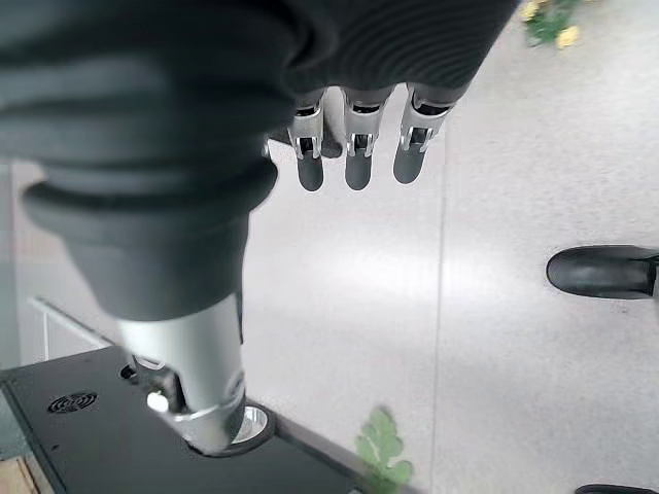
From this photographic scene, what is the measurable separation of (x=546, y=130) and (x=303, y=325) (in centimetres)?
51.5

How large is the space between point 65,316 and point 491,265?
1.563 m

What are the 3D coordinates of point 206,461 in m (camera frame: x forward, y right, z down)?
(0.569, -0.188, 0.346)

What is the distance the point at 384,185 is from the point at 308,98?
0.468m

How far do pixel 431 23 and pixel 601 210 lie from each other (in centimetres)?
48.5

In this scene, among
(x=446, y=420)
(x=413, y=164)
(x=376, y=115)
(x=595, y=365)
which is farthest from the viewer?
(x=446, y=420)

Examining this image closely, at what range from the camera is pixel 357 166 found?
0.183 m

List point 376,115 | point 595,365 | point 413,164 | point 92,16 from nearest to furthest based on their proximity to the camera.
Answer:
point 92,16
point 376,115
point 413,164
point 595,365

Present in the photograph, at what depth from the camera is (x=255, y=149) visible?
60 mm

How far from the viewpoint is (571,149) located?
424 millimetres

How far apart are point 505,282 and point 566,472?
26.8cm

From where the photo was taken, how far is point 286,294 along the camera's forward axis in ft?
2.310

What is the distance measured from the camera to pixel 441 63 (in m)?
0.081

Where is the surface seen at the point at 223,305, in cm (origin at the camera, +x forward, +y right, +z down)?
(6.9, -1.9, 0.9)

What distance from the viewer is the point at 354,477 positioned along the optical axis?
2.002 feet

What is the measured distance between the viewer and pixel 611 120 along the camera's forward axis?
400 mm

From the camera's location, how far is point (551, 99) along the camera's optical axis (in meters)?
0.432

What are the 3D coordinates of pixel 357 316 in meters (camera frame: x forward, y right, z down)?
(0.604, 0.081, 0.100)

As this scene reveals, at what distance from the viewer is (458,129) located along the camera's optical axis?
1.632 ft

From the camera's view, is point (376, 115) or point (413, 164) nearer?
point (376, 115)

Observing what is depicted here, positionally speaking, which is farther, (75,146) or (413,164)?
(413,164)

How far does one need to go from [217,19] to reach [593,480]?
62.5cm

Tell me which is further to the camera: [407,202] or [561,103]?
[407,202]
